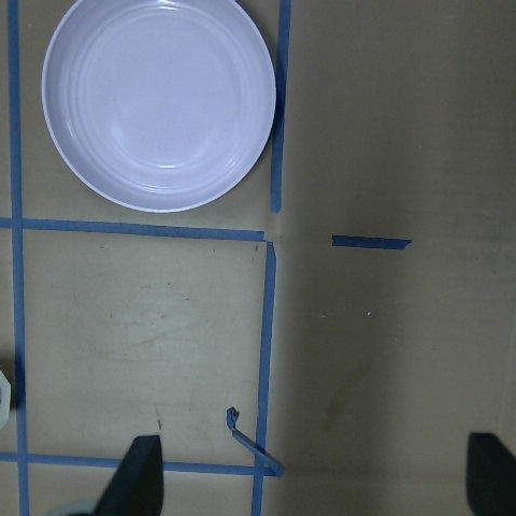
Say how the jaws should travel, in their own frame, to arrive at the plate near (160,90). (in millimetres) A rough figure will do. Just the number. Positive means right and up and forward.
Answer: (-118, 177, 302)
